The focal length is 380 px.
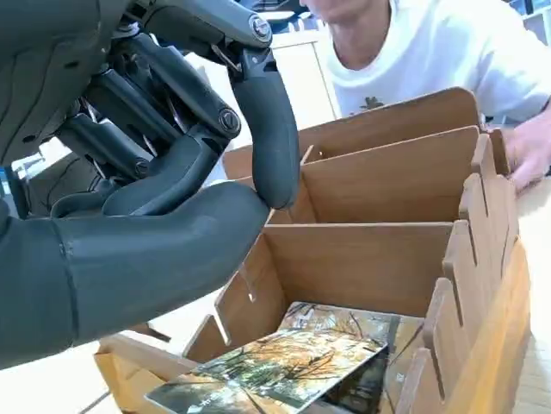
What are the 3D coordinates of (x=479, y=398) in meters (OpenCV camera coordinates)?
(0.073, 0.069, 0.139)

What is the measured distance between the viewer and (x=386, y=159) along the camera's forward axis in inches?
7.78

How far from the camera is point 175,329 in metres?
0.20

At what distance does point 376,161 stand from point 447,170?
34 millimetres

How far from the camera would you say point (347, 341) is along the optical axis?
0.16m

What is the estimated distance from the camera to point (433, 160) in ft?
0.61

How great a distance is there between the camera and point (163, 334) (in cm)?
20.0

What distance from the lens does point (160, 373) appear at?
0.551 ft

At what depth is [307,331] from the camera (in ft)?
0.59

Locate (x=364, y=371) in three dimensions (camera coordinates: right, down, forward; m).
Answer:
(0.035, 0.064, 0.149)

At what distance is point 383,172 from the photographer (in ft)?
0.66

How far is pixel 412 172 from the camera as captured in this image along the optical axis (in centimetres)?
19.2

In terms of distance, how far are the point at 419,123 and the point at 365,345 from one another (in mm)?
118

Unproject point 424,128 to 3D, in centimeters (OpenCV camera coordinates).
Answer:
(7.7, -4.1, 20.3)

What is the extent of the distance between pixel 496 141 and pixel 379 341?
108 millimetres
